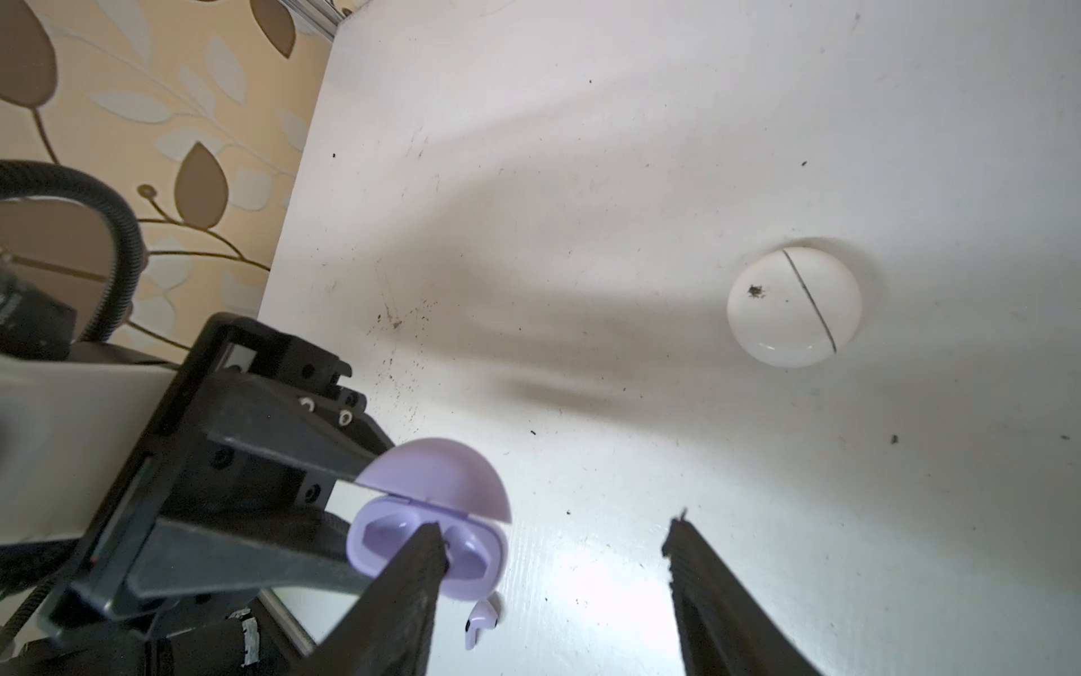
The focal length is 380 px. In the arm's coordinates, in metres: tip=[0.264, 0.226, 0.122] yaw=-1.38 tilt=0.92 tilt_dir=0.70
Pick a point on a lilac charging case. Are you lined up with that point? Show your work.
Lilac charging case: at (441, 482)
Spot straight below the gripper: (678, 498)
Gap right in the picture ≈ -0.032 m
Gap up in the picture ≈ 0.012 m
Picture right, in the arm's axes = (cos(yaw), sin(yaw)) = (cos(-1.38), sin(-1.38)) = (0.190, -0.982)
Picture up, in the arm's axes = (-sin(yaw), cos(yaw)) = (0.982, 0.190)
Move = gap right · picture right + gap up · picture up = -0.032 · (0.190, -0.982) + 0.012 · (0.982, 0.190) = (0.006, 0.034) m
New position = tip + move = (0.264, 0.226) + (0.006, 0.034) = (0.270, 0.260) m
Distance to move = √(0.006² + 0.034²) = 0.035 m
Lined up (within 0.02 m)? 0.035 ≥ 0.02, so no
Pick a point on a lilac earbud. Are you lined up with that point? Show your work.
Lilac earbud: at (482, 616)
Spot straight below the gripper: (678, 498)
Gap right in the picture ≈ -0.121 m
Gap up in the picture ≈ -0.066 m
Picture right, in the arm's axes = (cos(yaw), sin(yaw)) = (cos(-1.38), sin(-1.38)) = (0.190, -0.982)
Picture up, in the arm's axes = (-sin(yaw), cos(yaw)) = (0.982, 0.190)
Move = gap right · picture right + gap up · picture up = -0.121 · (0.190, -0.982) + (-0.066) · (0.982, 0.190) = (-0.088, 0.106) m
New position = tip + move = (0.264, 0.226) + (-0.088, 0.106) = (0.176, 0.332) m
Distance to move = √((-0.088)² + 0.106²) = 0.138 m
Lined up (within 0.02 m)? 0.138 ≥ 0.02, so no
